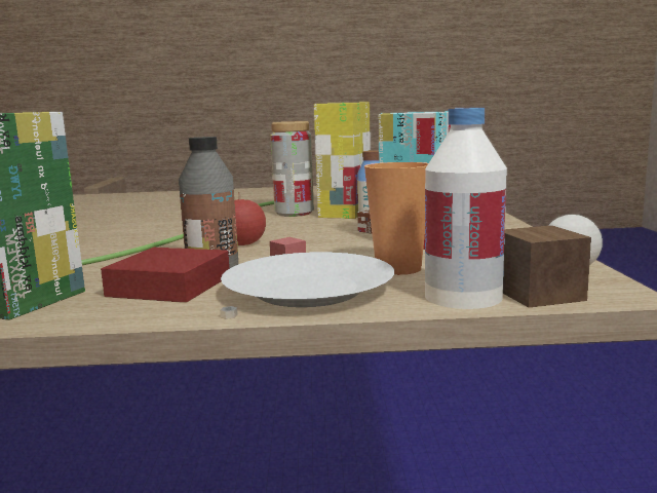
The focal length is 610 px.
Estimate the distance between the camera and the cup @ (397, 213). (in centimeters)
The camera is 60.5 centimeters from the cup @ (397, 213).
Of the box @ (340, 156) and the plate @ (308, 277), which sits deeper in the scene?
The more distant is the box.
I need to know which of the spot at (296, 211) and the spot at (436, 265) is farther from the camera.
The spot at (296, 211) is deeper.
nearer the camera? the spot at (150, 212) or the spot at (478, 133)
It looks like the spot at (478, 133) is nearer.
